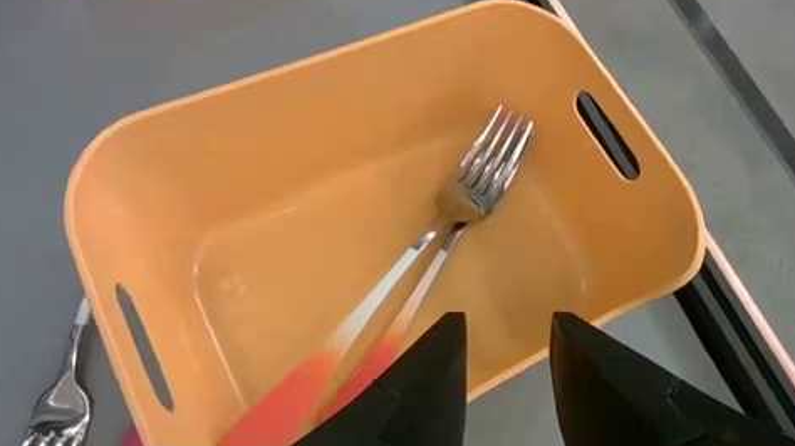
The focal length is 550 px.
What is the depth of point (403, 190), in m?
0.278
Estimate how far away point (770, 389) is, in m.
0.258
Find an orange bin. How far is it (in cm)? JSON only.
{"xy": [249, 198], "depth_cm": 25.0}
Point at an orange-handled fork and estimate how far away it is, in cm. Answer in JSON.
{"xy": [294, 404], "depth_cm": 20.2}
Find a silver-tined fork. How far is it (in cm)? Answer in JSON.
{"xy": [56, 435], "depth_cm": 21.3}
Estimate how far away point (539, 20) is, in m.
0.239
